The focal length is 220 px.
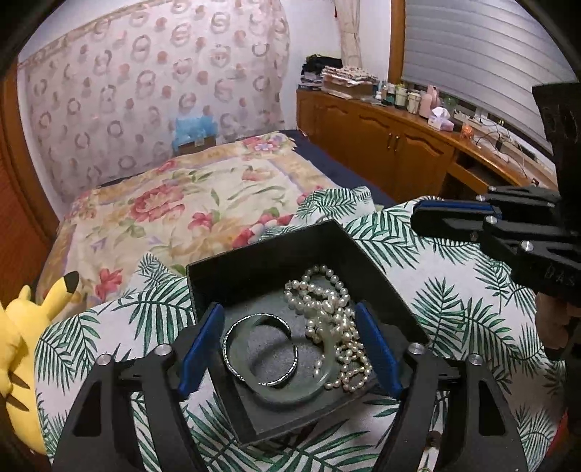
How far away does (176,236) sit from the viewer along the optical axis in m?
0.65

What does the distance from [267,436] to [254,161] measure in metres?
1.09

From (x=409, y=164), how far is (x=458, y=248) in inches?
43.23

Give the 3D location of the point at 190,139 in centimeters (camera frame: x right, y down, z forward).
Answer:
(-78.5, -84.8, 148.7)

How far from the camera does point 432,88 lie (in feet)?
2.97

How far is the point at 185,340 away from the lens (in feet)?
0.26

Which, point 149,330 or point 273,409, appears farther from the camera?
point 149,330

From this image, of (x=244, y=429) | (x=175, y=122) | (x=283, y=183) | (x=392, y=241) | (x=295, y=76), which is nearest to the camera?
(x=244, y=429)

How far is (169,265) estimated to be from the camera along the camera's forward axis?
0.55 metres

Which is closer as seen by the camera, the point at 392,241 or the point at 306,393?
the point at 306,393

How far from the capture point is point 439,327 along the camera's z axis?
0.565 feet

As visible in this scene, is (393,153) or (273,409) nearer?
(273,409)

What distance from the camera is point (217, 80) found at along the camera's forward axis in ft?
4.46

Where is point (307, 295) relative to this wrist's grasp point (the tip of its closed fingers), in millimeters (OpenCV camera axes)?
(15, 7, 58)

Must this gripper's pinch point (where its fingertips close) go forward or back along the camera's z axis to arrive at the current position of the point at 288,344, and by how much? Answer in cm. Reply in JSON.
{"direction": "forward", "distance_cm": 3.3}

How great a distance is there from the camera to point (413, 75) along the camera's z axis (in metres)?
1.13

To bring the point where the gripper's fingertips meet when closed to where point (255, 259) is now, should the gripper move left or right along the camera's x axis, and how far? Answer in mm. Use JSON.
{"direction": "left", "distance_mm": 27}

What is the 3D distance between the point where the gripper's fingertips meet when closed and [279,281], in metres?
0.07

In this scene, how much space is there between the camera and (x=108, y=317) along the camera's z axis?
17.0 cm

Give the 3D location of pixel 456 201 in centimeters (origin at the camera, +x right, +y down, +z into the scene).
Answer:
(10.1, -2.8, 10.6)

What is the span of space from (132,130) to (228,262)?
186.7cm

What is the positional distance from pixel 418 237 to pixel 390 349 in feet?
0.74

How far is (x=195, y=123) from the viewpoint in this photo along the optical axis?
148.9 cm

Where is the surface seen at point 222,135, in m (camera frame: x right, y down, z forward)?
(-0.589, -0.959, 1.685)

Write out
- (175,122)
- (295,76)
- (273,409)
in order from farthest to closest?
(295,76) → (175,122) → (273,409)

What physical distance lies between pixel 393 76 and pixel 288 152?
1.18 meters

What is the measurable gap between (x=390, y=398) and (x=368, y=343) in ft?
0.32
